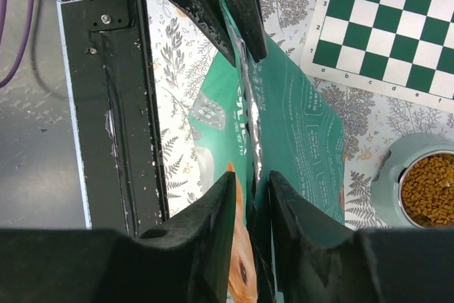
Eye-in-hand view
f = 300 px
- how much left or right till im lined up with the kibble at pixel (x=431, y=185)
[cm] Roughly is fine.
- Just about 26 centimeters to the right.
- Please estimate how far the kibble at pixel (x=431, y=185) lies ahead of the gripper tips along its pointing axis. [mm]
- Close to 148 millimeters.
